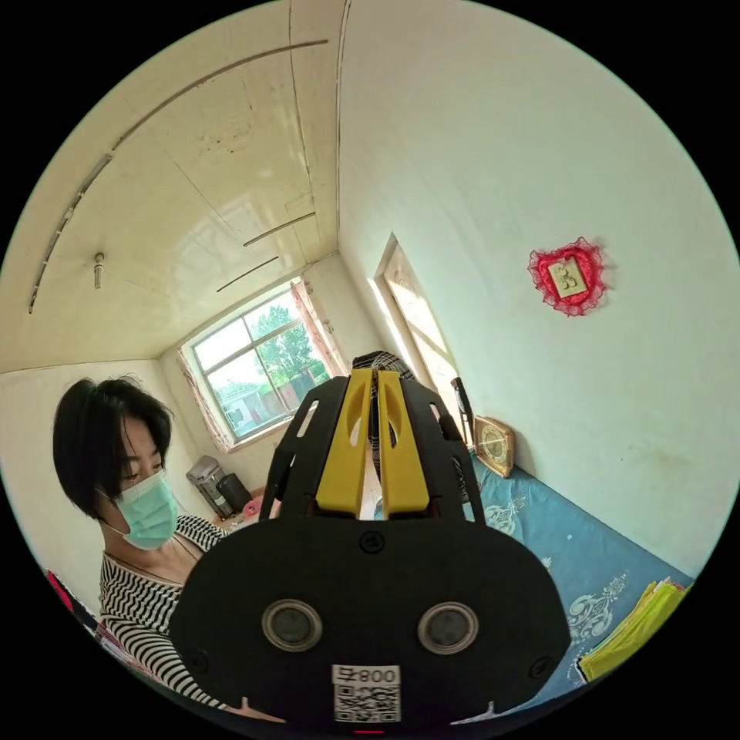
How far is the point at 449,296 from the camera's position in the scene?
56.51 inches

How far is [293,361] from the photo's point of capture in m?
4.271

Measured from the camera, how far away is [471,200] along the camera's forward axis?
753 millimetres

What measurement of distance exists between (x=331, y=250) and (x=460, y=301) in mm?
3330

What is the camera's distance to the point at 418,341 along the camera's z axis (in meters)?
2.738

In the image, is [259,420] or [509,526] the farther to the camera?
[259,420]

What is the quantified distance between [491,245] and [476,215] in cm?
16.1

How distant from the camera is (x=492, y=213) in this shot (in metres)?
0.696

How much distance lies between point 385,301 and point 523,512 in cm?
275.5

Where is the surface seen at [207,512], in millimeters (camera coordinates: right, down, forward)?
(-3500, 2855, 3276)

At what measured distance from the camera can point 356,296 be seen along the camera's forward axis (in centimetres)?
395.6

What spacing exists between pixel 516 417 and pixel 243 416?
4.898 metres

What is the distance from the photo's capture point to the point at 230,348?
4075 millimetres

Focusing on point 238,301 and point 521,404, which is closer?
point 521,404

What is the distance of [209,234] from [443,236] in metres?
2.617

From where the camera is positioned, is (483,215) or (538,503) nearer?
(483,215)

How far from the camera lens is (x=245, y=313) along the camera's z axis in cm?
404.4

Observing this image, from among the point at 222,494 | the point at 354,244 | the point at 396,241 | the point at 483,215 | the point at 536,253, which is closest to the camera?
the point at 536,253

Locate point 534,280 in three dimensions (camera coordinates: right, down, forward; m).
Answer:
(0.666, -0.395, 0.699)

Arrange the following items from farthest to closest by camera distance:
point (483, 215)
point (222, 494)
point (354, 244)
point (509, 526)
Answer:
point (222, 494), point (354, 244), point (509, 526), point (483, 215)

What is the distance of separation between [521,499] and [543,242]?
1.512 m

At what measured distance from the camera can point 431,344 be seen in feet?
7.696

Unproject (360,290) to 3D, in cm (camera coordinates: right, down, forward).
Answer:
(-23.0, -156.4, 378.1)
